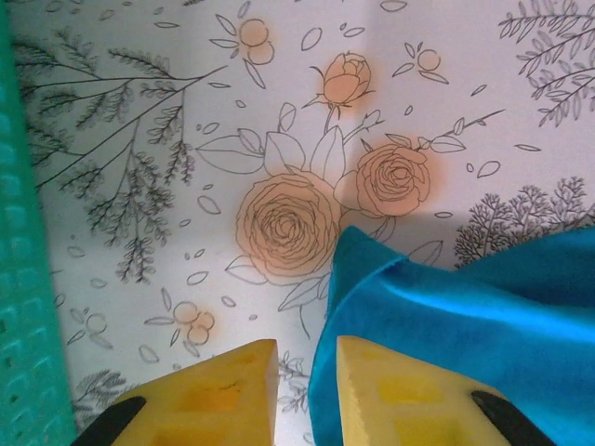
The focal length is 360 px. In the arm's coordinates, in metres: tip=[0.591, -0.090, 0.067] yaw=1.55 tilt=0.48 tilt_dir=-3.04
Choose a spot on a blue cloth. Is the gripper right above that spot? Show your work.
Blue cloth: at (507, 321)
Going straight down, the gripper lands at: (314, 318)
Offset right in the picture ≈ 0.064 m
Offset up in the picture ≈ 0.001 m
Picture right, in the arm's axes = (cos(yaw), sin(yaw)) = (cos(1.55), sin(1.55)) = (0.021, 1.000)
Picture up, in the arm's axes = (-sin(yaw), cos(yaw)) = (-1.000, 0.021)
Move = offset right × picture right + offset up × picture up = 0.064 × (0.021, 1.000) + 0.001 × (-1.000, 0.021) = (0.000, 0.064) m
Target = tip + move = (0.591, -0.090) + (0.000, 0.064) = (0.591, -0.026) m
Length of the move = √(0.000² + 0.064²) = 0.064 m
Lined up (within 0.02 m)? 0.064 ≥ 0.02, so no
